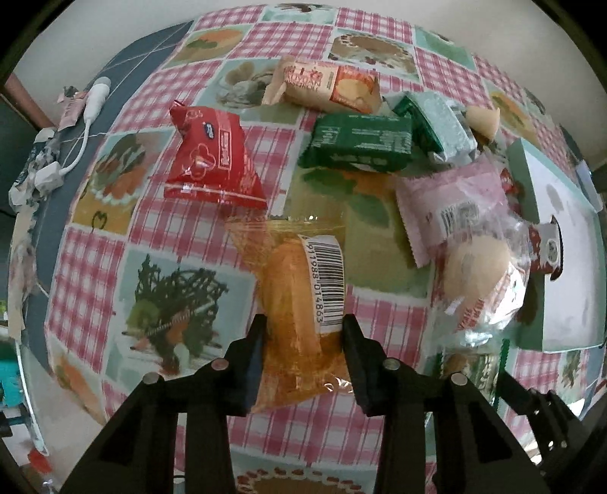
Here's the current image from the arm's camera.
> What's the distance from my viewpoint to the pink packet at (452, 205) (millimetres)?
127 mm
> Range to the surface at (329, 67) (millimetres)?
147 mm
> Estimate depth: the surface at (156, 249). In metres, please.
0.157 m
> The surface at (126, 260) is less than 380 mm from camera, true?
Yes
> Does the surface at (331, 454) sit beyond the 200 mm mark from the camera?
No
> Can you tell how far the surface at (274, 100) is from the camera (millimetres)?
158 mm
